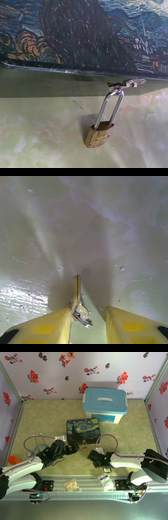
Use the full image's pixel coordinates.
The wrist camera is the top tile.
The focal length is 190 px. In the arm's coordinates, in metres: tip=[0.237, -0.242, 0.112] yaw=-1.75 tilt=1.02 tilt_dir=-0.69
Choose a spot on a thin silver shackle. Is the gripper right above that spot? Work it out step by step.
Thin silver shackle: at (102, 110)
Going straight down, the gripper lands at: (17, 156)
Gap right in the picture: about 0.066 m
Gap up in the picture: about 0.045 m
Picture right, in the arm's axes = (cos(yaw), sin(yaw)) = (cos(-1.75), sin(-1.75)) = (-0.178, -0.984)
Picture up, in the arm's axes = (-sin(yaw), cos(yaw)) = (0.984, -0.178)
Move = gap right * picture right + gap up * picture up = 0.066 * (-0.178, -0.984) + 0.045 * (0.984, -0.178) = (0.033, -0.073) m
Goal = tip + move = (0.237, -0.242) + (0.033, -0.073) = (0.270, -0.315) m
Distance to move = sqrt(0.033^2 + (-0.073)^2) = 0.080 m
Lined up (within 0.02 m)? 0.080 >= 0.02, so no
